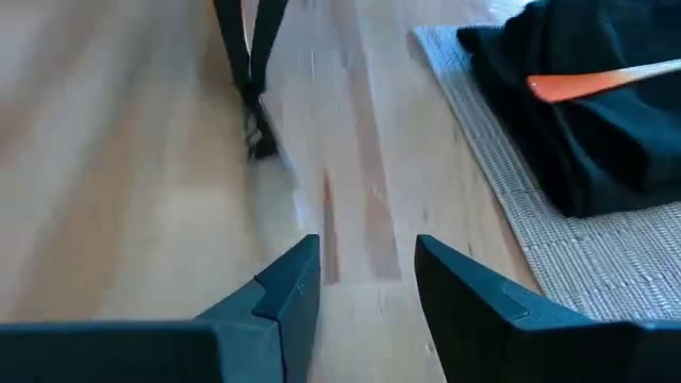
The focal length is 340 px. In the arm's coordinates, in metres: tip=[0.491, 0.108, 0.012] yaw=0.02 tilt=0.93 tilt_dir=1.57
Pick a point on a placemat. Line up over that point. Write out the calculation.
Placemat: pixel (603, 260)
Spot straight below the gripper: (367, 272)
Gap right in the image ≈ 0.094 m
Gap up in the image ≈ 0.007 m
Image right, in the arm's axes = (cos(yaw), sin(yaw)) = (cos(0.02), sin(0.02)) = (1.000, 0.020)
Image up, in the arm's axes = (-sin(yaw), cos(yaw)) = (-0.020, 1.000)
Move = gap right × image right + gap up × image up = 0.094 × (1.000, 0.020) + 0.007 × (-0.020, 1.000) = (0.094, 0.009) m
New position = tip + move = (0.491, 0.108) + (0.094, 0.009) = (0.585, 0.117) m
Length of the move = √(0.094² + 0.009²) = 0.094 m
Lined up to begin with (within 0.02 m)? 0.094 ≥ 0.02, so no
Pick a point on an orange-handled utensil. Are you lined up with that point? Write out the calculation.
Orange-handled utensil: pixel (557, 88)
Spot straight below the gripper: (367, 272)
Gap right in the image ≈ 0.093 m
Gap up in the image ≈ 0.087 m
Image right, in the arm's axes = (cos(yaw), sin(yaw)) = (cos(0.02), sin(0.02)) = (1.000, 0.020)
Image up, in the arm's axes = (-sin(yaw), cos(yaw)) = (-0.020, 1.000)
Move = gap right × image right + gap up × image up = 0.093 × (1.000, 0.020) + 0.087 × (-0.020, 1.000) = (0.091, 0.089) m
New position = tip + move = (0.491, 0.108) + (0.091, 0.089) = (0.582, 0.197) m
Length of the move = √(0.091² + 0.089²) = 0.127 m
Lined up (within 0.02 m)? 0.127 ≥ 0.02, so no
